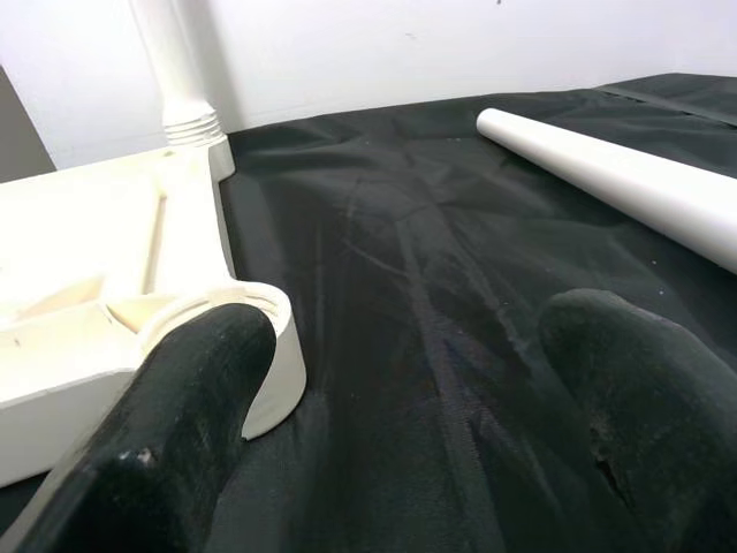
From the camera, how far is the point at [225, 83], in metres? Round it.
about 0.48 m
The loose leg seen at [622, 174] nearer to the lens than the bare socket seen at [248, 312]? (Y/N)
N
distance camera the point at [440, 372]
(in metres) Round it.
about 0.16 m
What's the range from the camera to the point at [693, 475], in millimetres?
about 63 mm
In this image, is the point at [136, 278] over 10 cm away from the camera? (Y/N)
Y
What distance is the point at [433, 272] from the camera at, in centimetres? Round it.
about 21 cm
